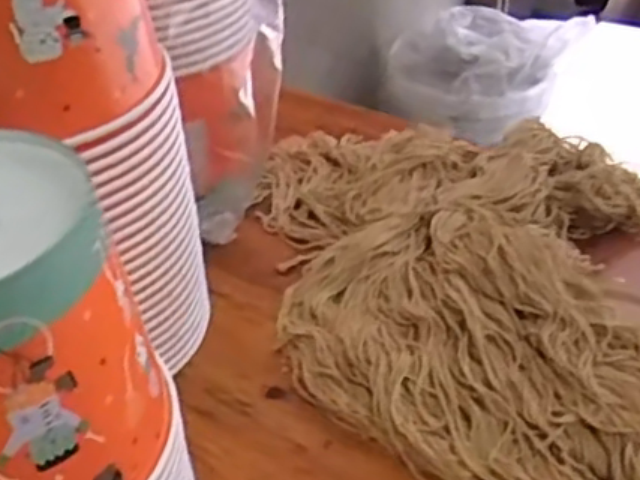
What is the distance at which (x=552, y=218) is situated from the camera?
24.86 inches

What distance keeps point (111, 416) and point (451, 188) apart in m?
0.344

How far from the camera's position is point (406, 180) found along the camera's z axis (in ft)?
2.156

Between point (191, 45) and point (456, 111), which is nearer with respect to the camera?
point (191, 45)

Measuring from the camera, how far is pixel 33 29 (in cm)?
40.3

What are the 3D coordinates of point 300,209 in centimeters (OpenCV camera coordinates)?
(-1.6, -2.4, 67.9)

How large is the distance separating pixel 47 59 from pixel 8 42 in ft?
0.064

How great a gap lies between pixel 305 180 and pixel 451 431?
0.280 metres

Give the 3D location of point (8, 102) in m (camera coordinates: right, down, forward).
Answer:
(-0.154, -0.068, 0.417)

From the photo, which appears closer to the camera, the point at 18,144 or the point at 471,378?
the point at 18,144

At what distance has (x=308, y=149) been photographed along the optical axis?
0.740 meters

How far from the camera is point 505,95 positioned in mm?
1523

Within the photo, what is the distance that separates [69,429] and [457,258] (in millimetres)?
296

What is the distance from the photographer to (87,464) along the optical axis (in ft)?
1.172

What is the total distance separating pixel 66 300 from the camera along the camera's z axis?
329 mm

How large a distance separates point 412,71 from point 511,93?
0.179 m

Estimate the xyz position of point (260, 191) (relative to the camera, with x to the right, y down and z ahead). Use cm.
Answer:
(-5.1, -4.1, 72.6)

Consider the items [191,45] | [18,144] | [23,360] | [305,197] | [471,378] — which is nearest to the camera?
[23,360]

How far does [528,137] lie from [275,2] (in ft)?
0.717

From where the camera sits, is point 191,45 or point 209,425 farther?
point 191,45

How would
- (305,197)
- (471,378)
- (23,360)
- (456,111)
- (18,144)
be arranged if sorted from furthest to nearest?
1. (456,111)
2. (305,197)
3. (471,378)
4. (18,144)
5. (23,360)

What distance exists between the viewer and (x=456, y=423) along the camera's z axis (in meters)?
0.498

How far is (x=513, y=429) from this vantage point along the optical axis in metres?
0.492
